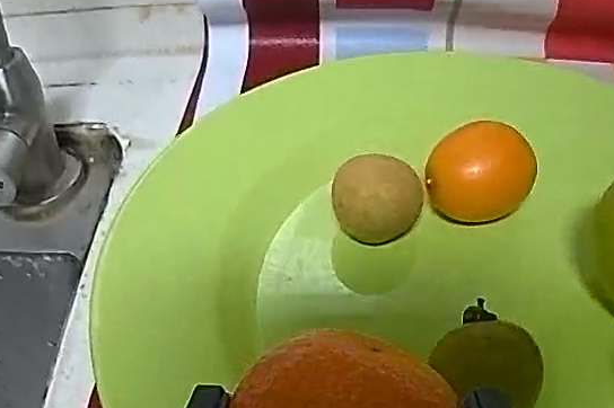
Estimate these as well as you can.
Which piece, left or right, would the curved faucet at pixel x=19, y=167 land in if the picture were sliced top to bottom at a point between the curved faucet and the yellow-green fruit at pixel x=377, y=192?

left

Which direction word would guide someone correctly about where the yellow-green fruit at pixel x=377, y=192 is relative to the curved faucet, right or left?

right

